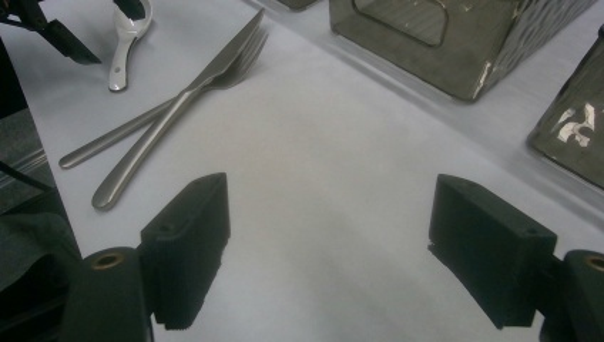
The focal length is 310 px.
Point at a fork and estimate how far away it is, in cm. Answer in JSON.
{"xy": [222, 74], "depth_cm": 26.1}
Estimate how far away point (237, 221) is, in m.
0.190
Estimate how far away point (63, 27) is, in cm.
24.6
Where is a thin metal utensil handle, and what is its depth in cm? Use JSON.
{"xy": [120, 131], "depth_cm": 24.3}
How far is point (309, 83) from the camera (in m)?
0.254
